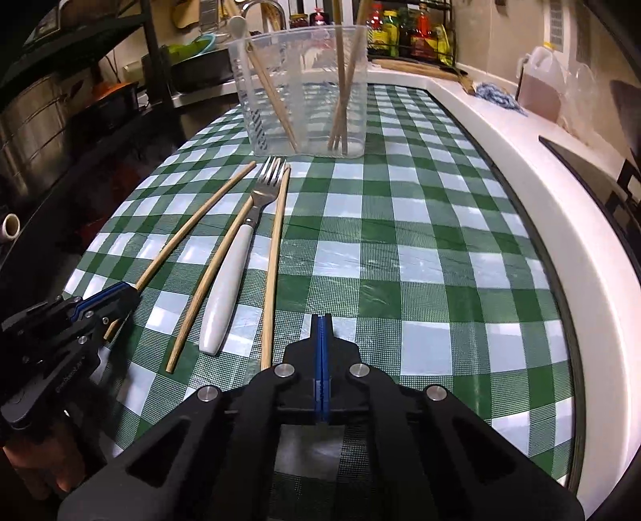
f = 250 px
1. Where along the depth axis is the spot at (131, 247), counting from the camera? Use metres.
It's about 0.192 m away.
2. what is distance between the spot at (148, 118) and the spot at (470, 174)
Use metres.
Close to 0.855 m.
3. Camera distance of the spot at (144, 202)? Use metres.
I'd estimate 0.243 m.
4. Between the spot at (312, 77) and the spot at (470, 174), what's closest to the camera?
The spot at (312, 77) is closer.
